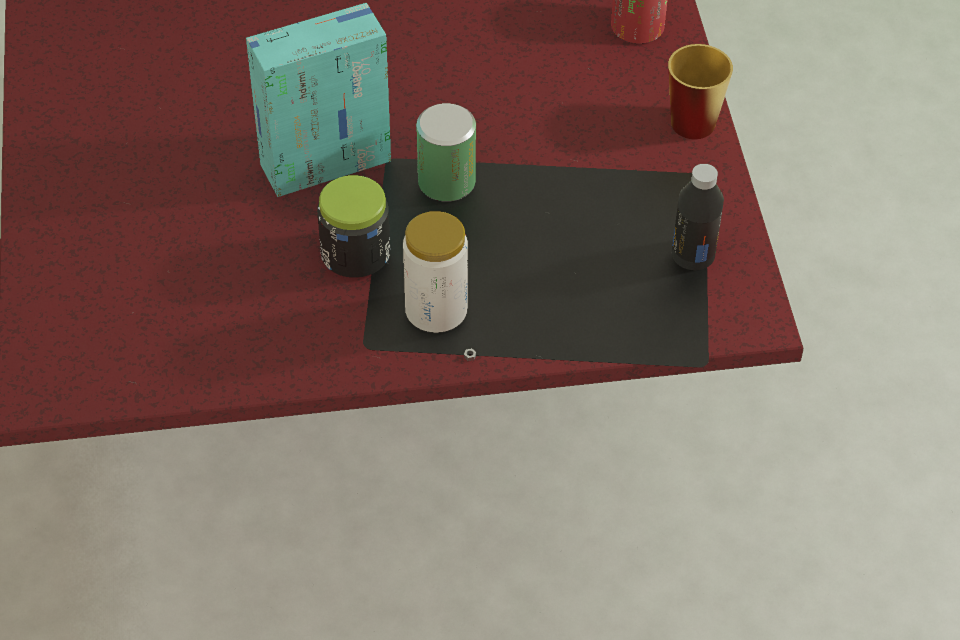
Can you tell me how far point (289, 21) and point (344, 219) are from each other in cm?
48.6

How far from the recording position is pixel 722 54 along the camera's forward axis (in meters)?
2.51

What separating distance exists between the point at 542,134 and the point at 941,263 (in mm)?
1213

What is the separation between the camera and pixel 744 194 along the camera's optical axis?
249.7cm

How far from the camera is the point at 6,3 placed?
271.5cm

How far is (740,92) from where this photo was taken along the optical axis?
377.8 cm

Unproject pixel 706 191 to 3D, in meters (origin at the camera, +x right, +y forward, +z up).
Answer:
(0.271, 2.322, 0.154)

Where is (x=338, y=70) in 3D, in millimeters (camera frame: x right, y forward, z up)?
(-173, 2366, 304)

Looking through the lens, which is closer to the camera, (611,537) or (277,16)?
(277,16)

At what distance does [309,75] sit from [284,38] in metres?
0.05

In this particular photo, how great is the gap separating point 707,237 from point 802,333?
3.530 ft

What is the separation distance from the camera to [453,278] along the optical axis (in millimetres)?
2273

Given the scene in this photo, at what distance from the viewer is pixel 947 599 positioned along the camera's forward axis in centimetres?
306.1

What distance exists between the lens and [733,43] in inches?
152.18

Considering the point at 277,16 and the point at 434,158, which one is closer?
the point at 434,158

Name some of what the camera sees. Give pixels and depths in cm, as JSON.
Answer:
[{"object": "bottle", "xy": [698, 220], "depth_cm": 234.3}, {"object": "can", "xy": [446, 152], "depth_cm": 240.9}]

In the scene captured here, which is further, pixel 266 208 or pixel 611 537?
pixel 611 537

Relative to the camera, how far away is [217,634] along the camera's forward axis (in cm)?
301.0
